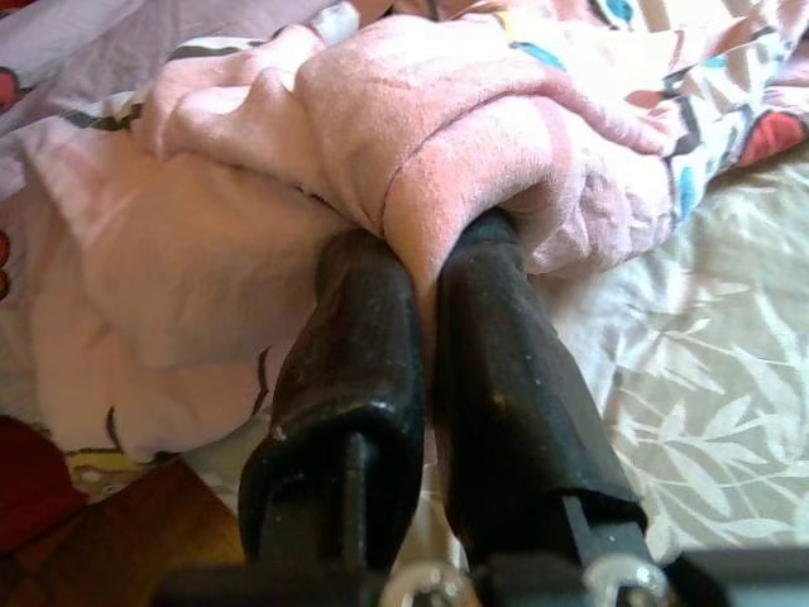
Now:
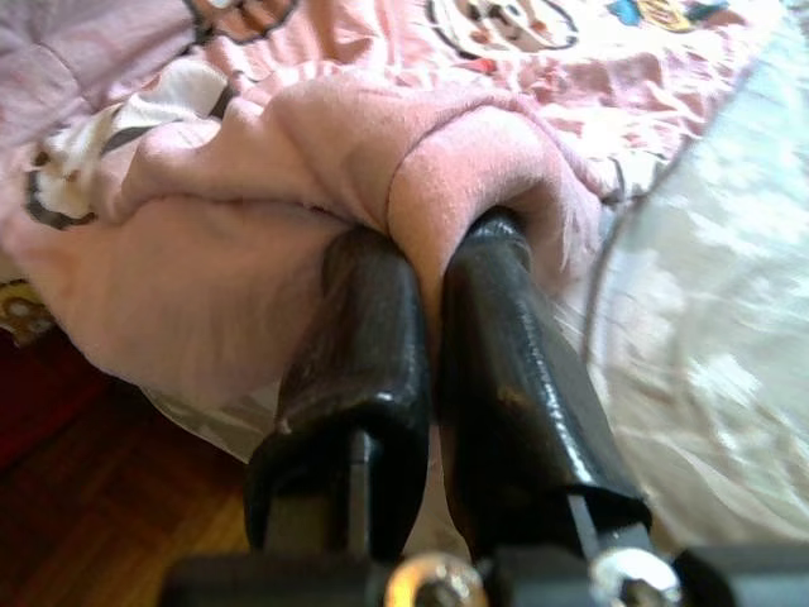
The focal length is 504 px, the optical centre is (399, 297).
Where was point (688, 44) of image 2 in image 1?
out of view
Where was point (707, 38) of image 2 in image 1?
out of view
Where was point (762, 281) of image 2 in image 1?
out of view
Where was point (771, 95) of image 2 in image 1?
out of view
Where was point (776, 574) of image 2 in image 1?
on the gripper
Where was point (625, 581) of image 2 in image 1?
on the gripper
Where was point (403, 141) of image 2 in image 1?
moved
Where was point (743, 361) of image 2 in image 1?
out of view
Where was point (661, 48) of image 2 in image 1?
out of view
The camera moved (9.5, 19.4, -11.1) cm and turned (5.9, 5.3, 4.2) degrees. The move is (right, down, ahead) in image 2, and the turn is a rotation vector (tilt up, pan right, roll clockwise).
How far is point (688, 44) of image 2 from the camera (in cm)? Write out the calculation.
Match in image 1: out of view, so can't triangulate
Depth by eye ~ 54.4 cm
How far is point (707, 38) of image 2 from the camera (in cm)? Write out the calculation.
Match in image 1: out of view, so can't triangulate
Depth by eye ~ 55.3 cm
